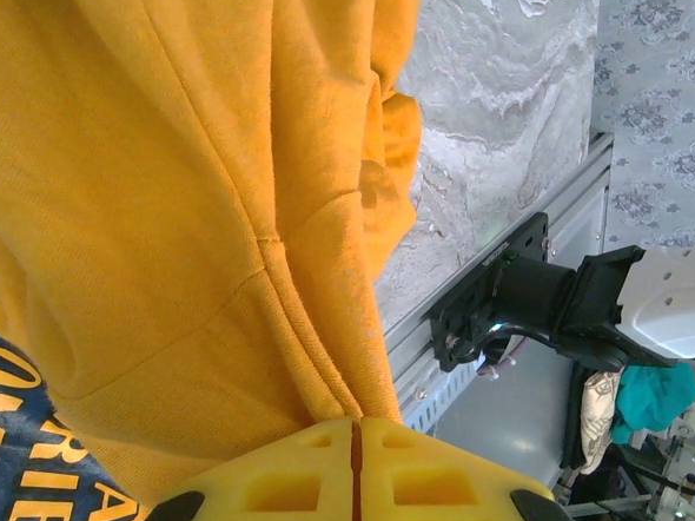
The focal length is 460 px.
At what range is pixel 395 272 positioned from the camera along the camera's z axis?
323 mm

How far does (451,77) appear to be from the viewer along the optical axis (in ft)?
1.045

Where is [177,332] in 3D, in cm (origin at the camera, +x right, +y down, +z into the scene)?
(-3.7, 1.6, 10.0)

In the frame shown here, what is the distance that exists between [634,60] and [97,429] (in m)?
0.653

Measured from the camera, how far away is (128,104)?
0.096m

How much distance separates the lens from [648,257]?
31.1 centimetres

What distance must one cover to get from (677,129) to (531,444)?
1.478ft

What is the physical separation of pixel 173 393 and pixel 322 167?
63 mm

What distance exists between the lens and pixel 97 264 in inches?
3.84

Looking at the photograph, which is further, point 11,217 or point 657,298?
point 657,298

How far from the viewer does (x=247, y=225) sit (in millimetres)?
92

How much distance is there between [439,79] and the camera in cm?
31.1

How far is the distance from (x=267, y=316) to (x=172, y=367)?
0.084ft

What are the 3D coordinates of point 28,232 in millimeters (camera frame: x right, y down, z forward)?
(-66, -6, 94)

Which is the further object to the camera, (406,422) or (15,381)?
(406,422)

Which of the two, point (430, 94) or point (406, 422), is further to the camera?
point (406, 422)

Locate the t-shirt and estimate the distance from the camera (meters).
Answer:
(141, 198), 0.099 meters

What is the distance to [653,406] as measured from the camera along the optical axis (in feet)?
2.412
